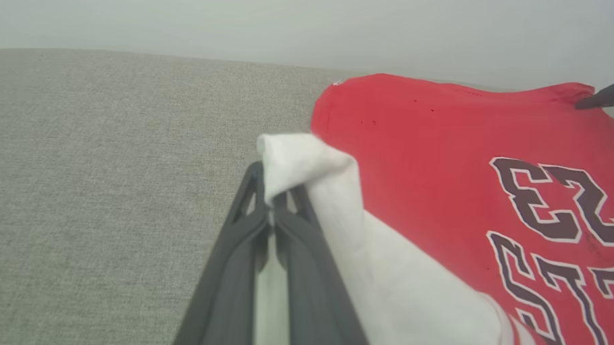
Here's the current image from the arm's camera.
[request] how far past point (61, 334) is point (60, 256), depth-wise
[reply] Around 23 millimeters.
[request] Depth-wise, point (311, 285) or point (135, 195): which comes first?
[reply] Point (311, 285).
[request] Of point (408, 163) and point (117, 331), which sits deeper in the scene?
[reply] Point (408, 163).
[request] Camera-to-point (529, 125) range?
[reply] Around 335 millimeters.
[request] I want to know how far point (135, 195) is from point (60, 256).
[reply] Around 51 millimeters.
